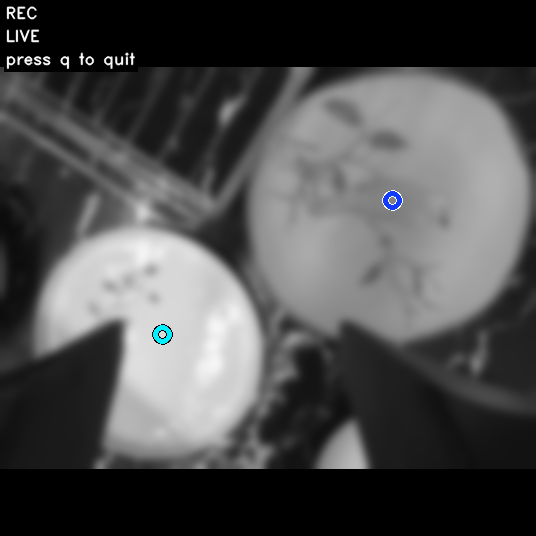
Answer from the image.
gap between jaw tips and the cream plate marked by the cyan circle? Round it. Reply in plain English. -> Approximately 19 centimeters.
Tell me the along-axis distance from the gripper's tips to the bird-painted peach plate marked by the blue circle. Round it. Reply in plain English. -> 15 centimeters from the fingertips.
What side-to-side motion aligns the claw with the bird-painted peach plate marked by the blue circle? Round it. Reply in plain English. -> About 12 centimeters to the right, I think.
